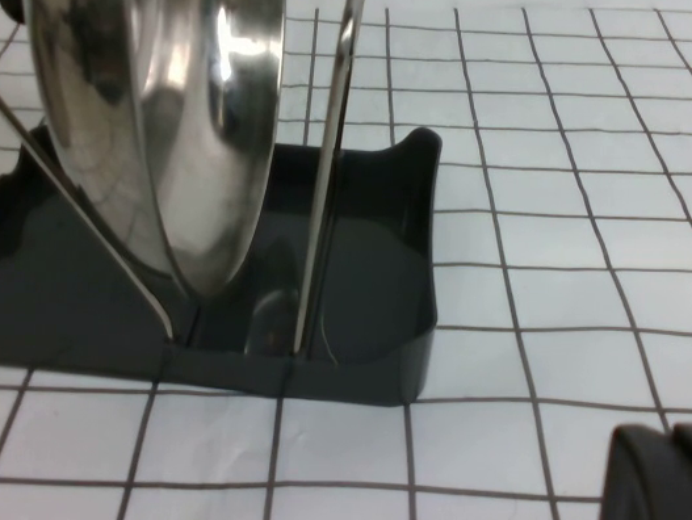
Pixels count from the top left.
### Please tell me the depth of the tray @ x=370, y=265 as seen from the camera.
38.8 centimetres.

### Of the surface at x=368, y=216 and the surface at x=422, y=374, which has the smaller depth?
The surface at x=422, y=374.

### Which one is closer up, the surface at x=264, y=51 or the surface at x=617, y=204?
The surface at x=264, y=51.

### How far is the tray @ x=370, y=265 to the surface at x=422, y=374?
8.5 centimetres.

### depth of the surface at x=248, y=443
30.8 centimetres.

### Could you work out the distance between the surface at x=248, y=443 and the surface at x=264, y=51?
16.8 centimetres.

### distance camera the surface at x=533, y=465
30.8 centimetres.

